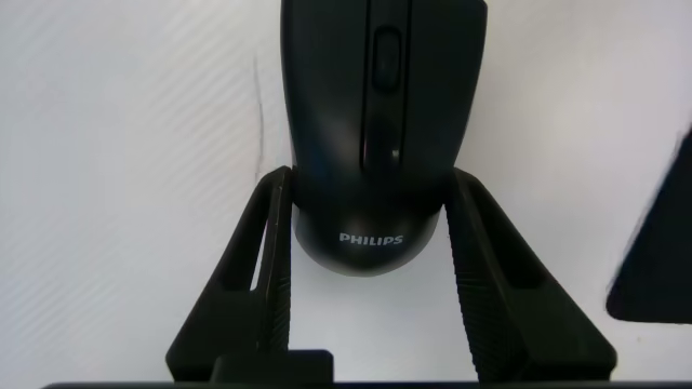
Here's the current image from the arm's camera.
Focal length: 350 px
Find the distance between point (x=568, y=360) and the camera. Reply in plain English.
The distance from the camera to point (x=568, y=360) comes out to 2.5 in.
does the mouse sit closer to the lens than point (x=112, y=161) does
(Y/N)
Y
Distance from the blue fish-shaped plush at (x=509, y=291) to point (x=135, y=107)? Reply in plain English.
The camera can't see the blue fish-shaped plush from here.
